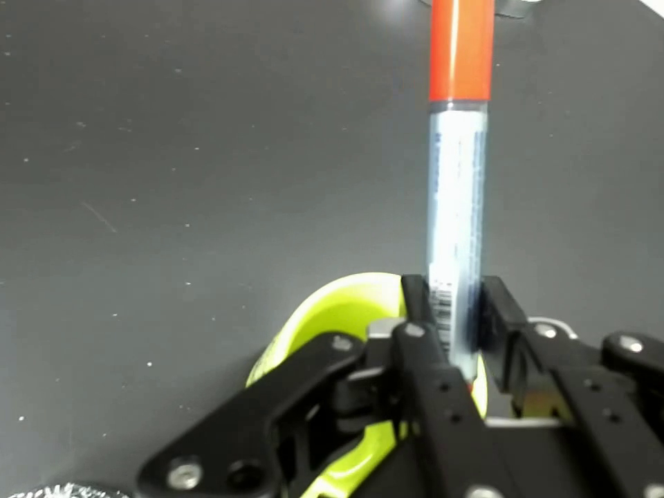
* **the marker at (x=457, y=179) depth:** 15.1 cm.
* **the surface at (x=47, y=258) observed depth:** 26.5 cm.
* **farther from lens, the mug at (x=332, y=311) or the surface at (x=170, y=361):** The surface at (x=170, y=361).
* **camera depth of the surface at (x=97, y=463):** 23.7 cm.
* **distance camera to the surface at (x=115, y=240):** 27.8 cm.
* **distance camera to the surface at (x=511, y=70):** 42.3 cm.
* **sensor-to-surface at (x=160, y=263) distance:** 27.9 cm.
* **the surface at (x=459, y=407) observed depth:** 9.1 cm.
